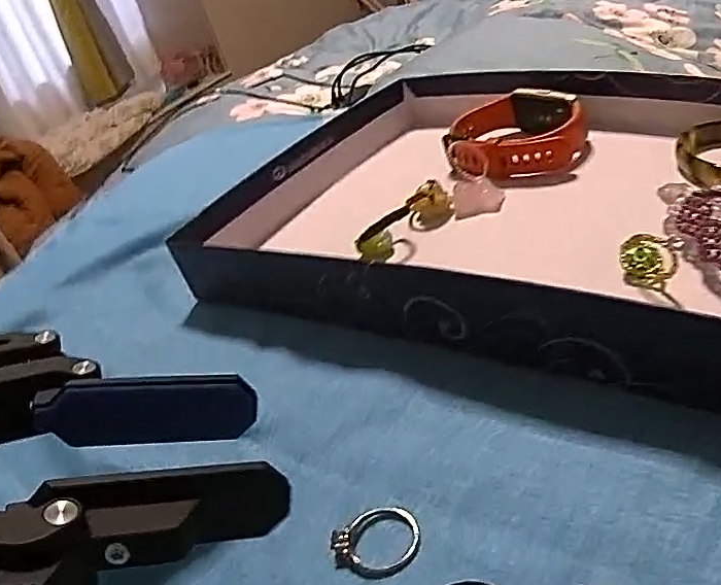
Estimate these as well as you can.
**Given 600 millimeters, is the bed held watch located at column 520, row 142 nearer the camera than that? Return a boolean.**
true

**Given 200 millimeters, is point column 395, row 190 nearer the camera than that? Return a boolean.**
false

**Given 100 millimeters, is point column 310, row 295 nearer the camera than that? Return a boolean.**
false

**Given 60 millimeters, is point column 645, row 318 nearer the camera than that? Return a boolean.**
false

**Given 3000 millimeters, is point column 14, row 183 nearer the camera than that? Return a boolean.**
true

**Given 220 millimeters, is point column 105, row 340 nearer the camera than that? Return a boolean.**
false

